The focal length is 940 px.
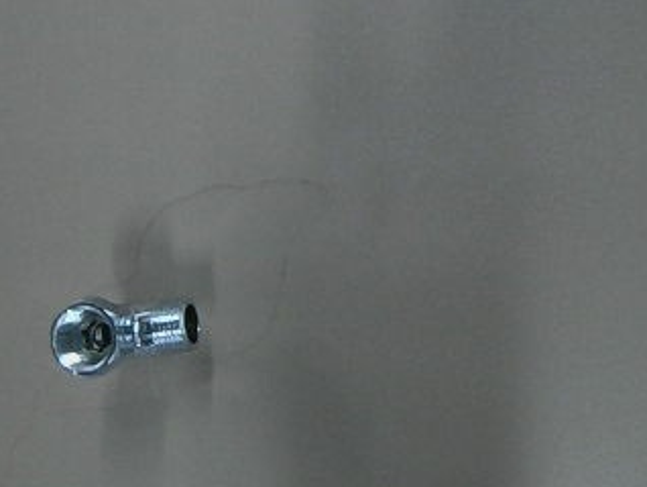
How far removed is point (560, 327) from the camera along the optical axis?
0.353 metres

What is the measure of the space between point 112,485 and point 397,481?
0.375ft

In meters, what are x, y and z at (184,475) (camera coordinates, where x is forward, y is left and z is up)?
(0.384, 0.054, -0.091)

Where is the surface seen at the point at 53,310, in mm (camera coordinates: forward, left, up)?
(396, 109, -27)

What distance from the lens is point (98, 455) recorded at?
0.392 metres

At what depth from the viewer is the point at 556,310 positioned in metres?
0.354

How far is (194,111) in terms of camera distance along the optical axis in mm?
384

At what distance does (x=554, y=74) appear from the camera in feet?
1.159

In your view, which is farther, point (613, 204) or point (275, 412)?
point (275, 412)

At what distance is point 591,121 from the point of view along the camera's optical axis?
0.350 m

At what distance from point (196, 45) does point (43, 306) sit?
0.123 metres

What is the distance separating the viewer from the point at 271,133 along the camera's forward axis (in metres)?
0.377

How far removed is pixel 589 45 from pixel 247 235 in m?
0.153

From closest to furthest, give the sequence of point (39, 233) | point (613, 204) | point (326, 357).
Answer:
point (613, 204)
point (326, 357)
point (39, 233)

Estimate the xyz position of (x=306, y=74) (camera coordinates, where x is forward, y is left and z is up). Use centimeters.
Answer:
(37.4, 0.7, 6.8)

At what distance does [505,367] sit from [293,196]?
10.6 centimetres

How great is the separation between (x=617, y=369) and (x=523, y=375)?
3.5 centimetres

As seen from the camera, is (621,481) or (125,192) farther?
(125,192)

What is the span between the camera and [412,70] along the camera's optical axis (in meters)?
0.365

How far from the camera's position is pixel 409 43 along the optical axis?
14.37 inches

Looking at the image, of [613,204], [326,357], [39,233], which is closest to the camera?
[613,204]

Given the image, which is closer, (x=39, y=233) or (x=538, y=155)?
(x=538, y=155)

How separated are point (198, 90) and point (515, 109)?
128mm
